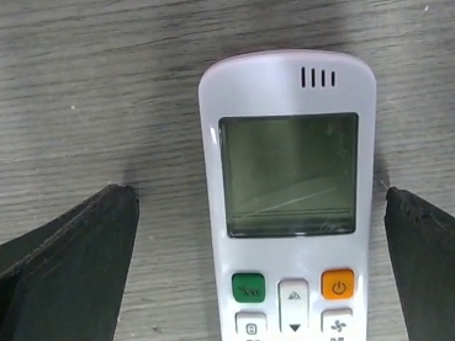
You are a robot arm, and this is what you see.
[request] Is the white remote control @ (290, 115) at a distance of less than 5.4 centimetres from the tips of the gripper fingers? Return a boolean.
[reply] True
